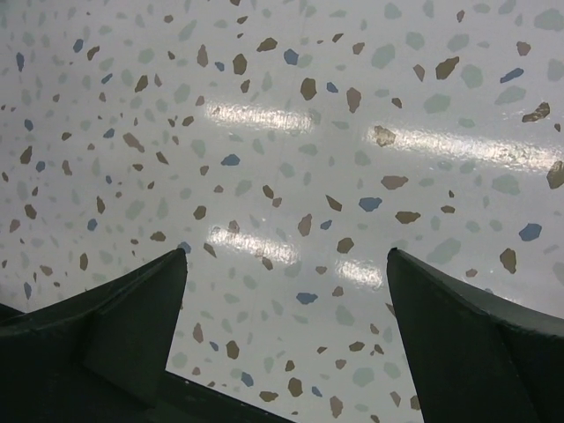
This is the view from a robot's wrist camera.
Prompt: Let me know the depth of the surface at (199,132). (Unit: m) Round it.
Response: The surface at (199,132) is at a depth of 0.34 meters.

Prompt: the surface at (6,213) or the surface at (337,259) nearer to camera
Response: Weighing the surface at (6,213) against the surface at (337,259) for camera distance, the nearer is the surface at (337,259).

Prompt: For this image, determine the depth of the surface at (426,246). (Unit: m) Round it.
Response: The camera sees the surface at (426,246) at a depth of 0.28 meters.

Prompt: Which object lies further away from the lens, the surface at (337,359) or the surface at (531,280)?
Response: Between the surface at (337,359) and the surface at (531,280), the greater distance from the camera belongs to the surface at (337,359).

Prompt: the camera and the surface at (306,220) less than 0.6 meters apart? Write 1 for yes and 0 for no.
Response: 1

